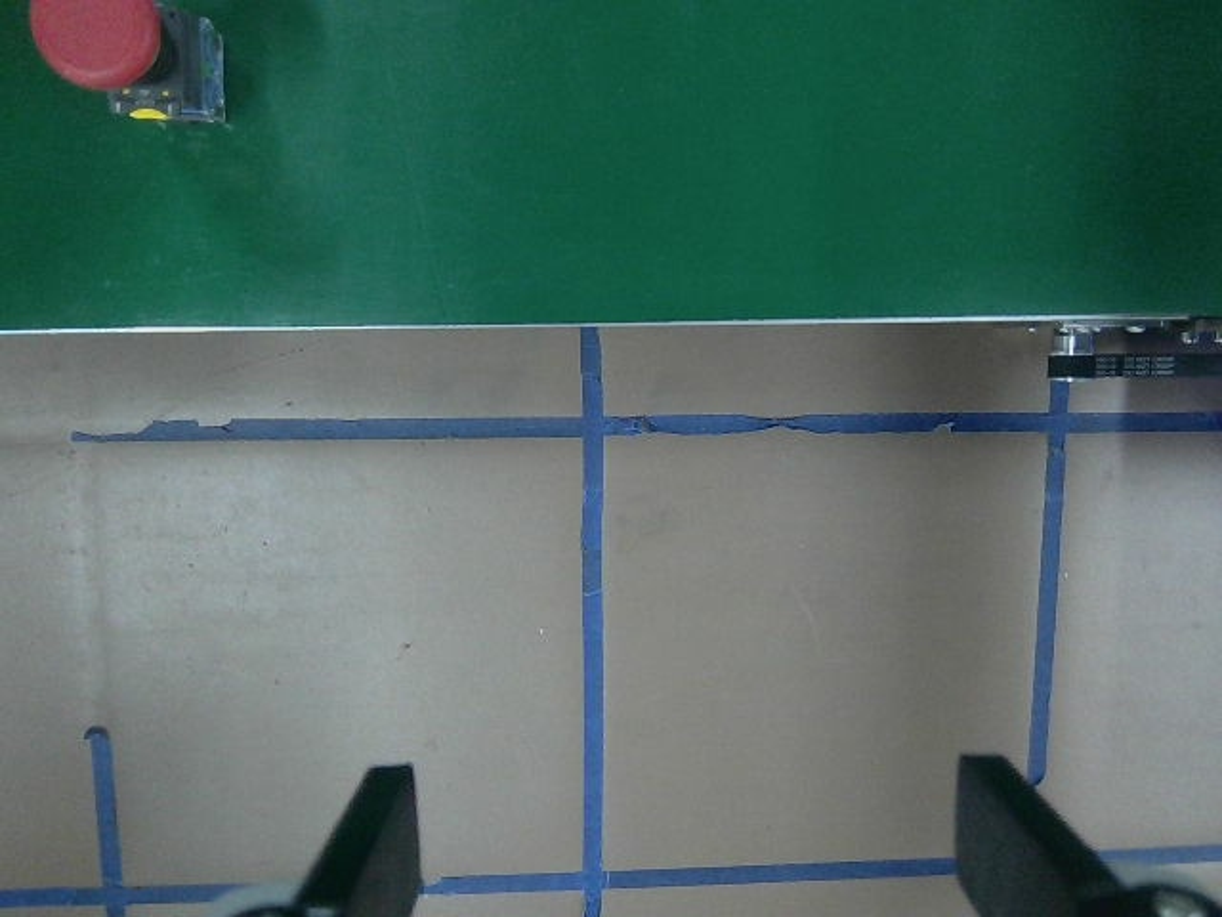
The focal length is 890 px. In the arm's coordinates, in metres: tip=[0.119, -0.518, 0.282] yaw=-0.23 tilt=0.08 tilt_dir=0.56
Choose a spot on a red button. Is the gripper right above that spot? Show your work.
Red button: pixel (100, 42)
Going straight down, the gripper lands at: (607, 545)
Gap right in the image ≈ -0.165 m
Gap up in the image ≈ 0.189 m
Image right, in the arm's axes = (cos(yaw), sin(yaw)) = (cos(-0.23), sin(-0.23)) = (0.974, -0.228)
Image up, in the arm's axes = (-sin(yaw), cos(yaw)) = (0.228, 0.974)
Move = gap right × image right + gap up × image up = -0.165 × (0.974, -0.228) + 0.189 × (0.228, 0.974) = (-0.118, 0.222) m
Goal = tip + move = (0.119, -0.518) + (-0.118, 0.222) = (0.001, -0.296) m
Length of the move = √((-0.118)² + 0.222²) = 0.251 m
Lined up (within 0.02 m)? 0.251 ≥ 0.02, so no
